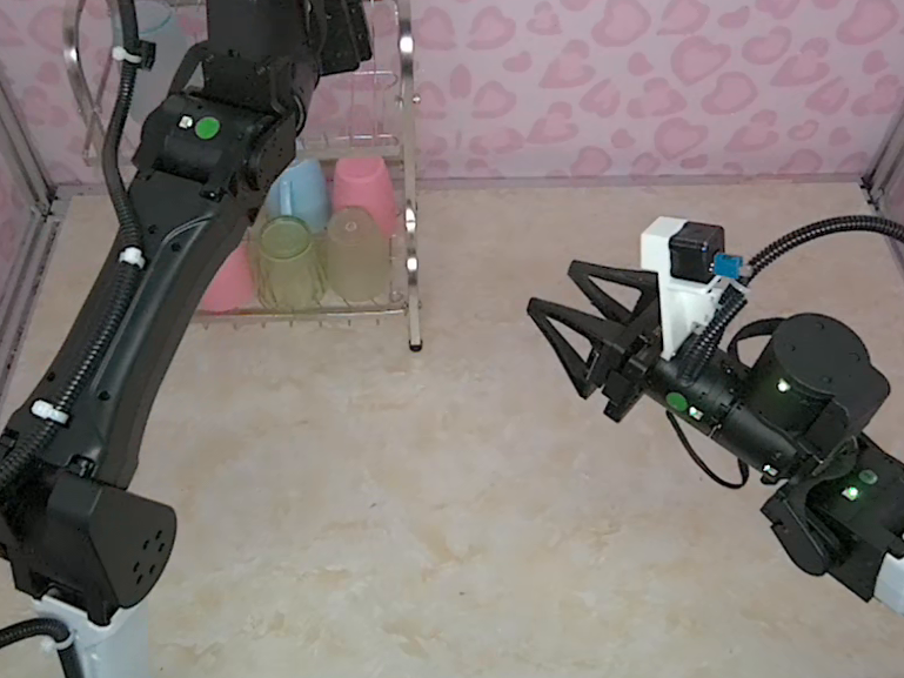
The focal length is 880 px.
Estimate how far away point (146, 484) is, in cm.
95.8
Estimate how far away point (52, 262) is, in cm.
116.7
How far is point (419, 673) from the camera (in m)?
0.827
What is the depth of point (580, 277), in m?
0.685
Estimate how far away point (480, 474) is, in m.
0.957
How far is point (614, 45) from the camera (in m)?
1.099
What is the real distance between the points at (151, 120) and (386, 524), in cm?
53.6
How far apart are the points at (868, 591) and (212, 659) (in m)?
0.581
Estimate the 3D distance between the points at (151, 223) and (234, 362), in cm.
55.3
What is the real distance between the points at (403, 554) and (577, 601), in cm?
17.9
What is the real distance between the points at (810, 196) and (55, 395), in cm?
106.0
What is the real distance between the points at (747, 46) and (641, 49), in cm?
13.2
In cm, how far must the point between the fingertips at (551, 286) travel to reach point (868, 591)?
28.6
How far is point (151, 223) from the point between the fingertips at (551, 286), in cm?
30.6
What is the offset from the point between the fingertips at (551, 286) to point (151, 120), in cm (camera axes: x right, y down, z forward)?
-26.9, -10.7, -12.6
